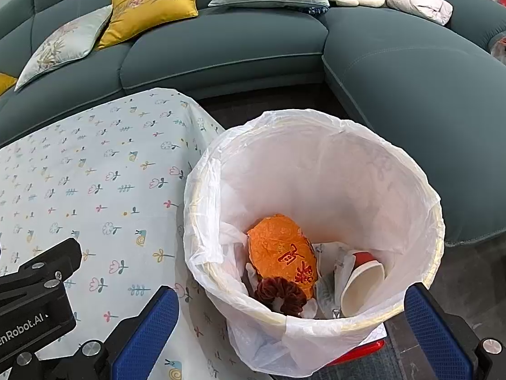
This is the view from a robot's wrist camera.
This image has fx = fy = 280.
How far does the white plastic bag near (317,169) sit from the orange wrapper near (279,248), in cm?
12.3 cm.
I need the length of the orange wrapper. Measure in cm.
12.6 cm.
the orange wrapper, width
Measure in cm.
8.6 cm.
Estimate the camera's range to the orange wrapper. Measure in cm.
39.6 cm.
